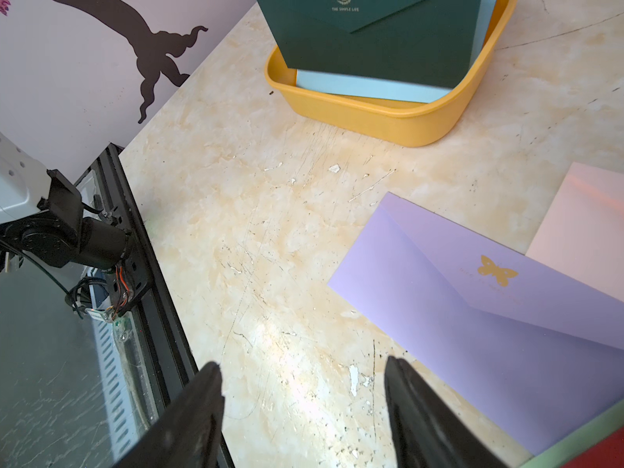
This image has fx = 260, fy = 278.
Considering the lilac envelope at pixel column 540, row 348 and the dark green envelope at pixel column 389, row 39, the object farther from the gripper's fingertips is the dark green envelope.
compared to the orange storage box at pixel column 410, row 124, the pink envelope at pixel column 610, row 238 is more to the right in this shot.
the on-screen vertical direction for getting the lilac envelope at pixel column 540, row 348 to the orange storage box at pixel column 410, row 124 is up
The vertical direction in the picture that takes the pink envelope at pixel column 610, row 238 to the dark green envelope at pixel column 389, row 39 is up.
